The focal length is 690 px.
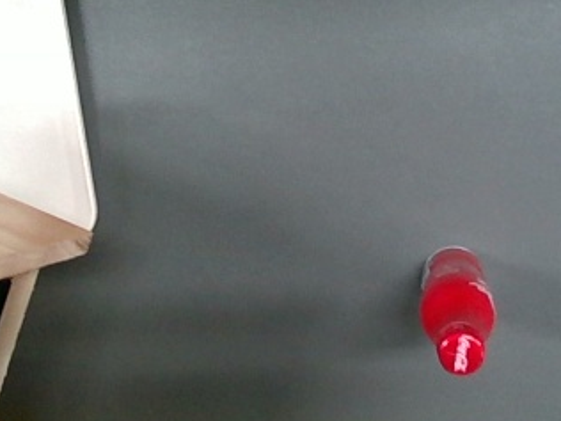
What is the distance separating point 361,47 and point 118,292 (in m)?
0.305

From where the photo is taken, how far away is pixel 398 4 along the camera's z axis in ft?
1.800

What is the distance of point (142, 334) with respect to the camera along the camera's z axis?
0.637 meters

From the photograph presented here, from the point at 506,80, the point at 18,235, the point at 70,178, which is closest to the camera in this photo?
the point at 18,235

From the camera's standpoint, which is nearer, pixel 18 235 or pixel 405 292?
pixel 18 235

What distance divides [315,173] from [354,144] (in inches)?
1.61

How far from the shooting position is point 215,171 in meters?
0.600

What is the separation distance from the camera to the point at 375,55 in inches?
21.98

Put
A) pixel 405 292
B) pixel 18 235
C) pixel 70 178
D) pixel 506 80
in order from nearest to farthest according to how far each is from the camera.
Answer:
pixel 18 235, pixel 506 80, pixel 405 292, pixel 70 178

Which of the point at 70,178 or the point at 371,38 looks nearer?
the point at 371,38

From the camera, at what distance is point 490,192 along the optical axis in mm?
554

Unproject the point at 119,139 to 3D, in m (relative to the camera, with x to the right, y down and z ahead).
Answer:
(-0.136, -0.060, 0.614)

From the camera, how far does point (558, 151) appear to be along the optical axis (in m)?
0.538

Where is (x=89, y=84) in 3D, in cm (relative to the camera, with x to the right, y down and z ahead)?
(-16.0, -10.7, 61.2)

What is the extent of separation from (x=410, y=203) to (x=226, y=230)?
0.162m

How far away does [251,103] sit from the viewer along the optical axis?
1.920ft

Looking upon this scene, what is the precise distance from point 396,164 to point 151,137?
211mm

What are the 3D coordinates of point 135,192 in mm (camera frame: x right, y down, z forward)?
(-124, -15, 618)

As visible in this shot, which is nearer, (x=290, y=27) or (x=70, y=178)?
(x=290, y=27)

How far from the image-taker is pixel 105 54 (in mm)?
605

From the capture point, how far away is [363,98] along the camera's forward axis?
565 mm

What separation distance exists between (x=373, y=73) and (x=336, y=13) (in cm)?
5.7

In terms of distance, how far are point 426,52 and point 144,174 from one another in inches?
10.31
